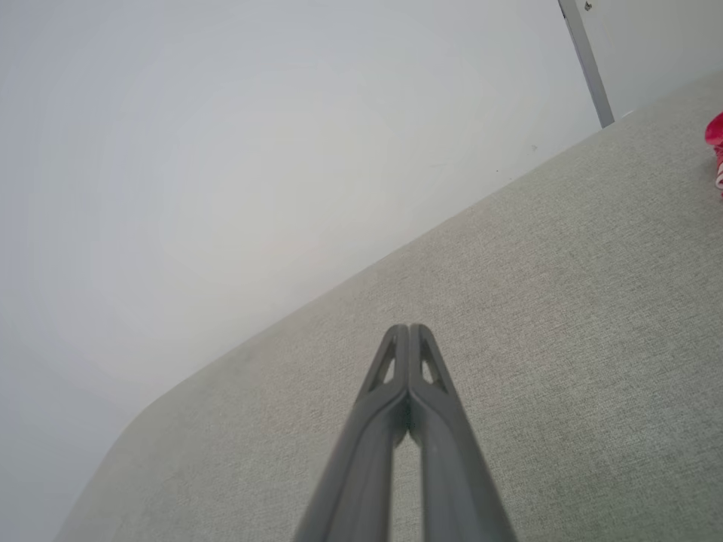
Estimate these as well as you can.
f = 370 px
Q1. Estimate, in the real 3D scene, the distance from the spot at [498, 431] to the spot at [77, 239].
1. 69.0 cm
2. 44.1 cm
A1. 1. 69.0 cm

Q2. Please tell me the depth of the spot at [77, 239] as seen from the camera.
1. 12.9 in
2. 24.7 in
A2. 2. 24.7 in

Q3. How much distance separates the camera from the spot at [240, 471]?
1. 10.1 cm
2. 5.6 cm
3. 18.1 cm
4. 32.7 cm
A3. 4. 32.7 cm

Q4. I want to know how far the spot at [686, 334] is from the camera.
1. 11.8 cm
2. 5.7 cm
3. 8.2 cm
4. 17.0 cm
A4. 4. 17.0 cm

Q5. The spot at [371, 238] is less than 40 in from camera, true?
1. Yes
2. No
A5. 1. Yes

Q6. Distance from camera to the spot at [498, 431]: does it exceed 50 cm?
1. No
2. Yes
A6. 1. No

